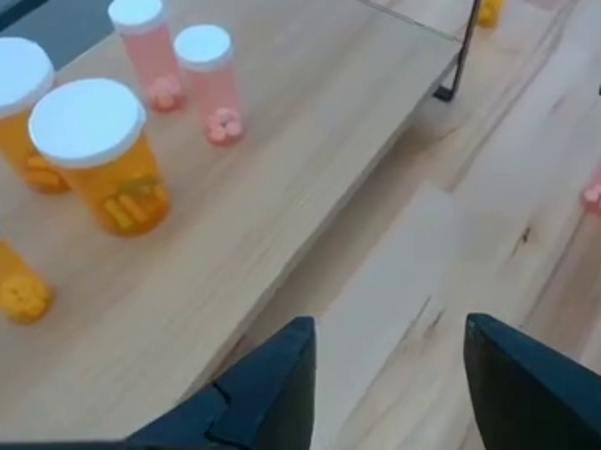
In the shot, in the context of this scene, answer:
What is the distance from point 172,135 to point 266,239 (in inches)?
3.55

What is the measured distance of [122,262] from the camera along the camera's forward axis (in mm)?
268

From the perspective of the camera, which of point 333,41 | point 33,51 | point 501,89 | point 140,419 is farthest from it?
point 501,89

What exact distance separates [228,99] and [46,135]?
0.307ft

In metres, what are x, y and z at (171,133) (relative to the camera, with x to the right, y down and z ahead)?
(-0.073, -0.052, 0.313)

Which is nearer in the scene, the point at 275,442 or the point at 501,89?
the point at 275,442

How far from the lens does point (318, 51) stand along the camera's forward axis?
0.347 meters

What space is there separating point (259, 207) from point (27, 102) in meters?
0.114

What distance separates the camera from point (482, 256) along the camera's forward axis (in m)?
0.313

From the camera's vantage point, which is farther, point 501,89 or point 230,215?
point 501,89

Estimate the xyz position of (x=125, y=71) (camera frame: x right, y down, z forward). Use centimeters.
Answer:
(-10.8, -9.5, 34.1)

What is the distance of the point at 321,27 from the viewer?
0.359 m

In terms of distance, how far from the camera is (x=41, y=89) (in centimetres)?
24.3

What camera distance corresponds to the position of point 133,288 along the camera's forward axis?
0.853 ft

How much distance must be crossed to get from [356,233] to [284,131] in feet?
0.245

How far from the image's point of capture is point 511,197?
335 mm

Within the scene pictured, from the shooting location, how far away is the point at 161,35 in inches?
11.21

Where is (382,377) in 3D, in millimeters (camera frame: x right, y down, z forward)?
(44, 81, 277)

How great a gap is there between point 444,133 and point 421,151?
24mm

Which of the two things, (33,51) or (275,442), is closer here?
(275,442)

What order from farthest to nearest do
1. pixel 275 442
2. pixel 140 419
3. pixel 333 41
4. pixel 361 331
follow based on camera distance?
pixel 333 41, pixel 361 331, pixel 140 419, pixel 275 442

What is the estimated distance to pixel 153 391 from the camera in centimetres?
23.3

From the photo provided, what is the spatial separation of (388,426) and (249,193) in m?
0.141
